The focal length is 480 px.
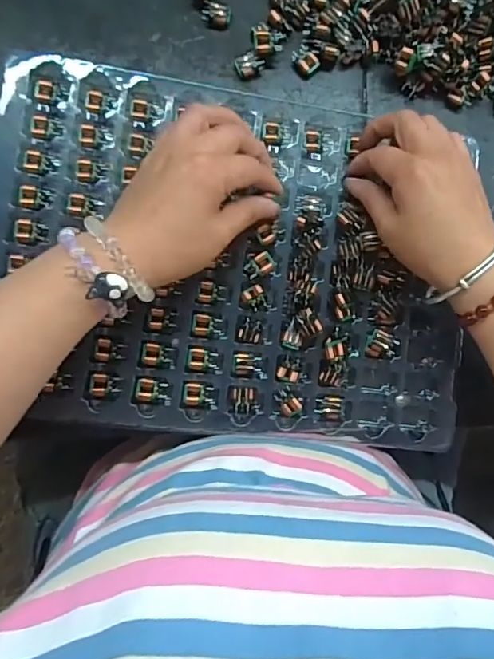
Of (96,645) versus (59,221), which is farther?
(59,221)

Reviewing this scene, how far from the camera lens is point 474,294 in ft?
0.896

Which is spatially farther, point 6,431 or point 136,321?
point 136,321

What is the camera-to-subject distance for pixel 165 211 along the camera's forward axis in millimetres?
262

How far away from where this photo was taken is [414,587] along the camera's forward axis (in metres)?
0.169

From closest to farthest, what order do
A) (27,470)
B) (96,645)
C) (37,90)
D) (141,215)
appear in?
(96,645) → (141,215) → (37,90) → (27,470)

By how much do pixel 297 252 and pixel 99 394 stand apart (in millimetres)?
164

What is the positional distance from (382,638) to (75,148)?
12.87 inches

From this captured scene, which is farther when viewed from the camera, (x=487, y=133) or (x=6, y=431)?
(x=487, y=133)

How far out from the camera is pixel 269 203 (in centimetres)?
31.2

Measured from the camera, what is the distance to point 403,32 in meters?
0.330

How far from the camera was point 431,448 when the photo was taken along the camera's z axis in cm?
33.5

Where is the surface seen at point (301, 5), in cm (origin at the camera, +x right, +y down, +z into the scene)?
(4.0, -23.7, 33.4)

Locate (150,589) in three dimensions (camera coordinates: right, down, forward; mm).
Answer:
(-29, 82, 160)

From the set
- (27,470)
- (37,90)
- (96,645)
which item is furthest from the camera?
(27,470)

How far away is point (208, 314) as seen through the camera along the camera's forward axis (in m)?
0.334

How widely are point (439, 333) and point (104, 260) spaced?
0.236m

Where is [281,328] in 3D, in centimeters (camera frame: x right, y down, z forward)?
(2.6, -0.2, 33.4)

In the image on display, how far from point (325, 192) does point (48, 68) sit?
202 mm

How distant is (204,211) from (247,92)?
128 millimetres

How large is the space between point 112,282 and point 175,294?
0.085 metres

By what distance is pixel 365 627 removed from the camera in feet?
0.527

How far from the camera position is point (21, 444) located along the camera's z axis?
20.25 inches
